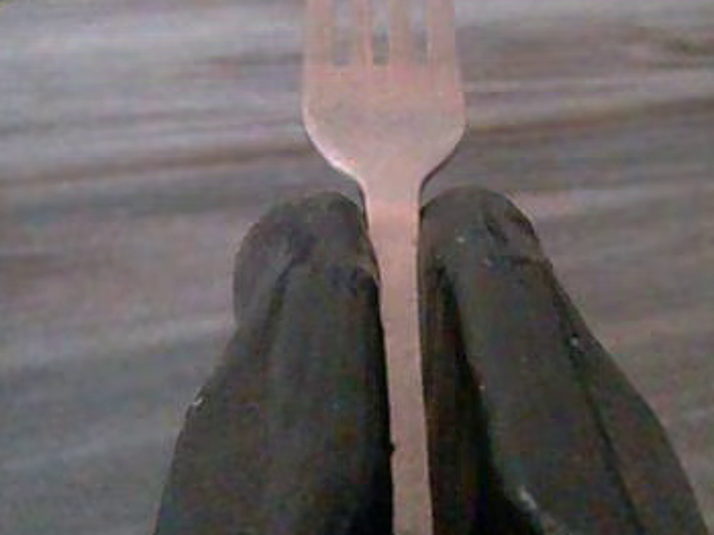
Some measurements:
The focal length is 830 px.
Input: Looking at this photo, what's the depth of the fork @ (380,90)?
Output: Approx. 12.1 centimetres.
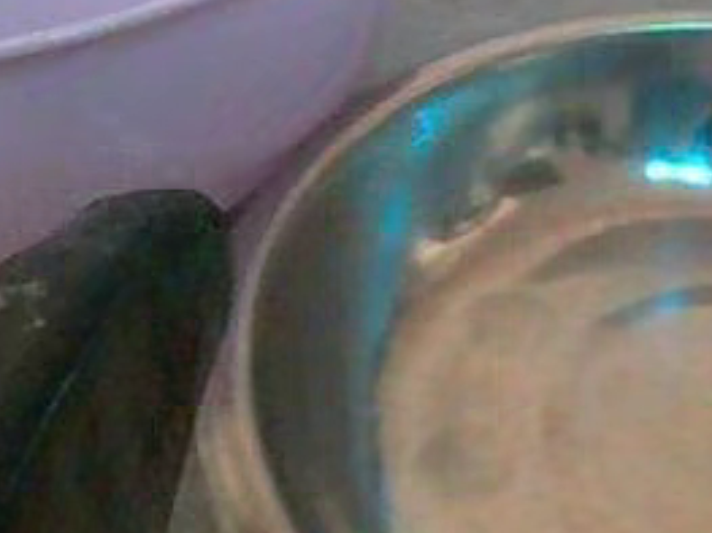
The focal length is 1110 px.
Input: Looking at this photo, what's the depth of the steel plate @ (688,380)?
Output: Approx. 15.9 centimetres.
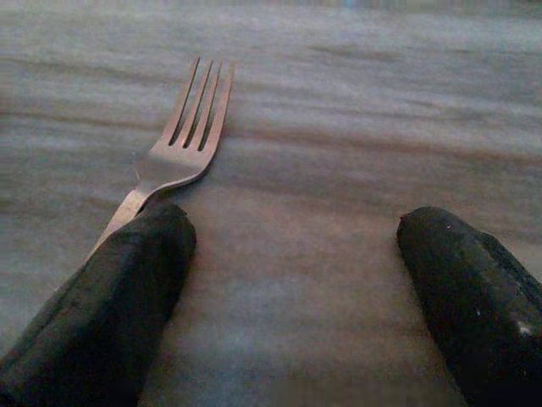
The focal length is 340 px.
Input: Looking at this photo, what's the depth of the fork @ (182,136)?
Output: Approx. 12.4 centimetres.
